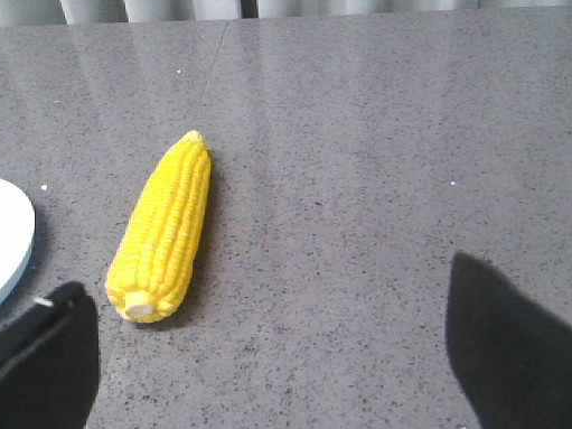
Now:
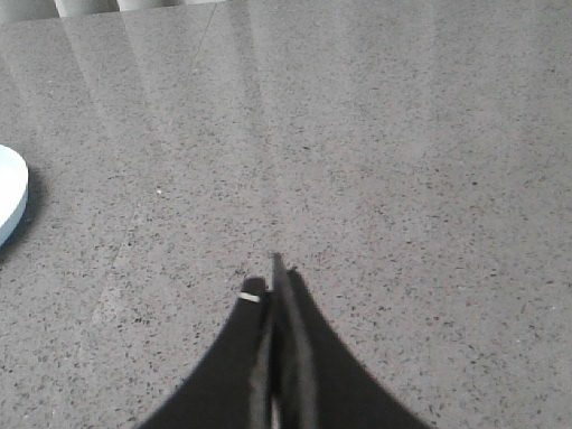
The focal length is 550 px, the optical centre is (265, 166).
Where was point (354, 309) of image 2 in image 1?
[365, 402]
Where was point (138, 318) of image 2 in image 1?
[145, 395]
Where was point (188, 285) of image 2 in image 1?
[197, 359]
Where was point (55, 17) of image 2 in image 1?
[62, 23]
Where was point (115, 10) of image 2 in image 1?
[124, 21]
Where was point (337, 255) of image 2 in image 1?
[349, 337]
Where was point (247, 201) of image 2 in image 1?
[258, 262]
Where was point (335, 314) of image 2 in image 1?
[346, 406]
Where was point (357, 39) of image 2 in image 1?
[371, 77]
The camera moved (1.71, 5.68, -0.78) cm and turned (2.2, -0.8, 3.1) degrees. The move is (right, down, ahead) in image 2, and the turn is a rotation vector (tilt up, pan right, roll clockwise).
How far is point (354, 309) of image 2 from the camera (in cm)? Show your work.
Same point in image 1: (365, 402)
Lens distortion: small
With the camera's turn undone = (365, 402) rotated by (-2.2, 0.8, -3.1) degrees = (388, 422)
Parallax in y = 422 - 309 = 113 px
Pixels from centre = 422 - 166 = 256 px
Depth = (focal length · move down - pixels from centre · move ahead) / parallax = (550 · 5.68 - 256 · (-0.78)) / 113 = (3124 - (-199.68)) / 113 = 3323.68 / 113 = 29.4 cm
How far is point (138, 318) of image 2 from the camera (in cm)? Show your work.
Same point in image 1: (145, 395)
Lens distortion: small
With the camera's turn undone = (145, 395) rotated by (-2.2, 0.8, -3.1) degrees = (164, 426)
Parallax in y = 426 - 318 = 108 px
Pixels from centre = 426 - 166 = 260 px
Depth = (focal length · move down - pixels from centre · move ahead) / parallax = (550 · 5.68 - 260 · (-0.78)) / 108 = (3124 - (-202.8)) / 108 = 3326.8 / 108 = 30.8 cm
